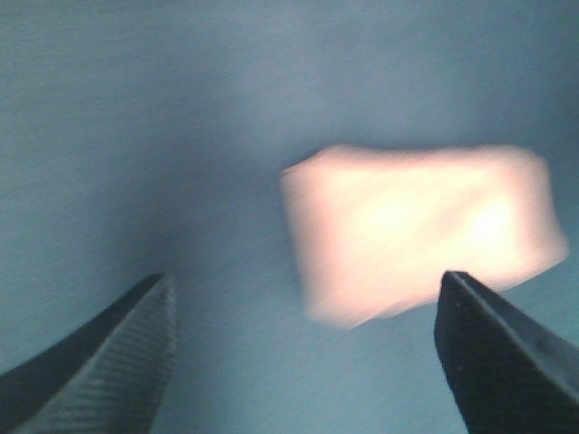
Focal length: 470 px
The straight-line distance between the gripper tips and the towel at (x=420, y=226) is 25.6 cm.
